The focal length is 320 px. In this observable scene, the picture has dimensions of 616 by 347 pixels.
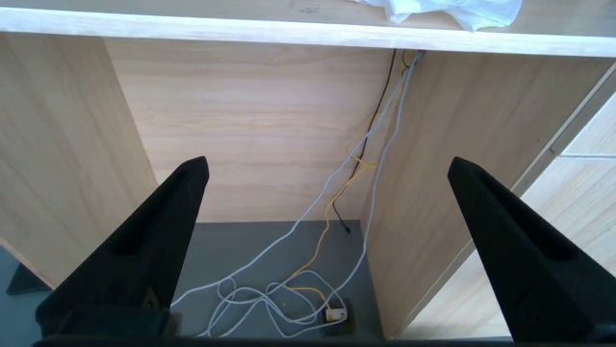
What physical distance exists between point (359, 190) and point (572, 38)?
937 mm

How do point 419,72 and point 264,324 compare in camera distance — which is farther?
point 264,324

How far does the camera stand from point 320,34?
27.4 centimetres

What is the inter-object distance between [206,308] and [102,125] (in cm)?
67.0

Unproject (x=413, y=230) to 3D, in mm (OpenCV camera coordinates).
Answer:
(264, 121, 861)

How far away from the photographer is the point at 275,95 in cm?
90.0

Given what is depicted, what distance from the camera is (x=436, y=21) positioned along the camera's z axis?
28.2cm

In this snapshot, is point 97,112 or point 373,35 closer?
point 373,35

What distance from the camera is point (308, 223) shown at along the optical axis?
4.341 ft

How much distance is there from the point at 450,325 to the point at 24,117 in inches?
42.88

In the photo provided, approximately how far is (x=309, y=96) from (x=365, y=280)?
2.289ft

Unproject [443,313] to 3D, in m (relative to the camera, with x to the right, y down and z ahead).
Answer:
(0.340, 0.337, 0.859)

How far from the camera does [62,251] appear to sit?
0.64 metres

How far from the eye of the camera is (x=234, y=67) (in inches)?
32.61

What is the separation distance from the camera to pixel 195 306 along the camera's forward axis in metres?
1.10

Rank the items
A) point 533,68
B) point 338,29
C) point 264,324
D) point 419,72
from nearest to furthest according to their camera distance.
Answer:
point 338,29
point 533,68
point 419,72
point 264,324

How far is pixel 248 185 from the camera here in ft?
3.79

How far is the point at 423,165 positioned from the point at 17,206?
813 mm

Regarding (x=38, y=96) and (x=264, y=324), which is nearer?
(x=38, y=96)

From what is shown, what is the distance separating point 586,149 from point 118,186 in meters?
0.96

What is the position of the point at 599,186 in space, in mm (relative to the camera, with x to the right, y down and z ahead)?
(428, 0, 493)

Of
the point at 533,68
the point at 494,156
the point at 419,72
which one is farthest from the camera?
the point at 419,72

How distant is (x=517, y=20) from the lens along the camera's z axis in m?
0.32
